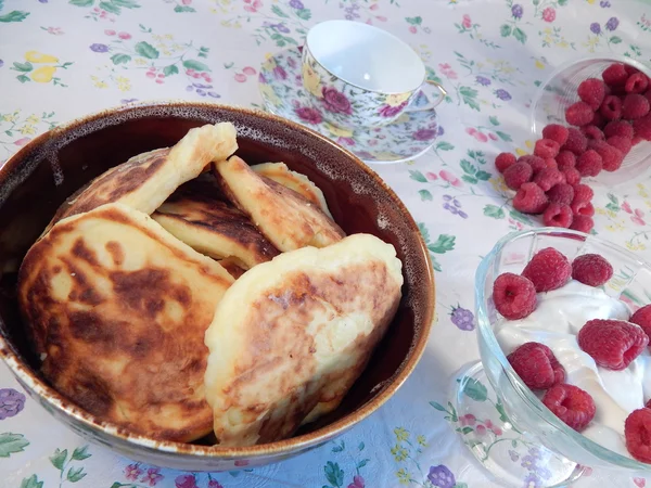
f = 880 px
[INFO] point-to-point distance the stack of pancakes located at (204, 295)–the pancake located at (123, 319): 3cm
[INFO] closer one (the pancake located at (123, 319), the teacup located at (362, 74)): the pancake
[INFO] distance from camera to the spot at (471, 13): 73cm
